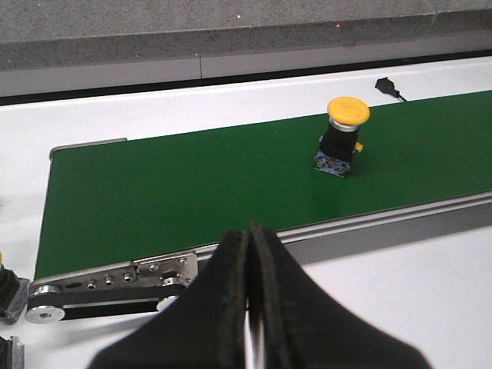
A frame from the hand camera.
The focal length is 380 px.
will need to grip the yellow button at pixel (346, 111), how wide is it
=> 3.5cm
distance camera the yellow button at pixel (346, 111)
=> 32.8cm or so.
